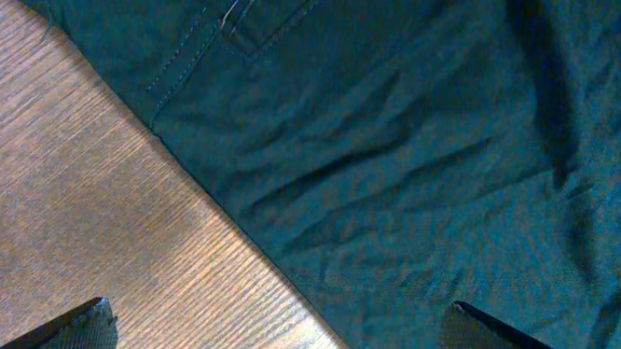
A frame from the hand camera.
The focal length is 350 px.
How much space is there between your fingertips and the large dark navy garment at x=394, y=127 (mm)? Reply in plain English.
The large dark navy garment at x=394, y=127 is located 149 mm from the end effector's fingertips.
